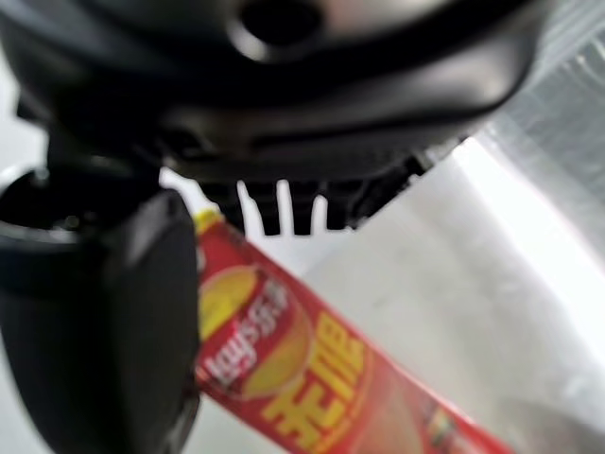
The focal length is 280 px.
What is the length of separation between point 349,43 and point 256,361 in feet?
0.326

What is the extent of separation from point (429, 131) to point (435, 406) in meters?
0.111

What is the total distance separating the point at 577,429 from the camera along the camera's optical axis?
119mm

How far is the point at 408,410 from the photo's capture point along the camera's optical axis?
0.383 ft

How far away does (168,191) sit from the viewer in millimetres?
71

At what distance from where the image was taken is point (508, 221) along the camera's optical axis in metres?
0.226

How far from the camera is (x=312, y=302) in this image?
0.416ft

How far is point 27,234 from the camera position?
52mm

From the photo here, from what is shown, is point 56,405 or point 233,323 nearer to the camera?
point 56,405

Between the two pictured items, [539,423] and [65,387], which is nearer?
[65,387]

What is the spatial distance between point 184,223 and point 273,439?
0.282 feet

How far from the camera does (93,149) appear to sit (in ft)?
0.200

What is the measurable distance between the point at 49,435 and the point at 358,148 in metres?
0.098

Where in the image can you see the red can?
(285, 369)

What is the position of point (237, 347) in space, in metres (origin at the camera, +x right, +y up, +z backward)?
(-0.024, -0.041, -0.105)

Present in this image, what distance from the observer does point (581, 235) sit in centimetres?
17.9

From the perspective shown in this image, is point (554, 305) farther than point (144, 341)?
Yes

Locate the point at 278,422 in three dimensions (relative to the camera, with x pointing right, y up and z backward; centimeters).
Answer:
(-0.9, -6.7, -10.4)
